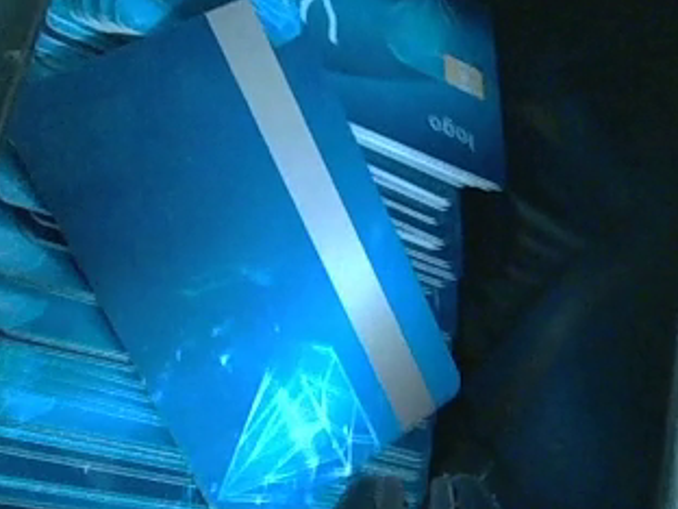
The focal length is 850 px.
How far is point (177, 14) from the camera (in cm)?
14.5
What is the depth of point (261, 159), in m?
0.148
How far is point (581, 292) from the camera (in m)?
0.157
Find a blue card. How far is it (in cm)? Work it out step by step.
Pixel: (194, 159)
Endpoints: (115, 329), (374, 187)
Apparent span = √((374 - 115)² + (329 - 187)²) = 295 px
Physical span ≈ 5.3 cm
Distance from the camera = focal length · physical span / apparent span = 850 · 5.3 / 295 = 15.3 cm
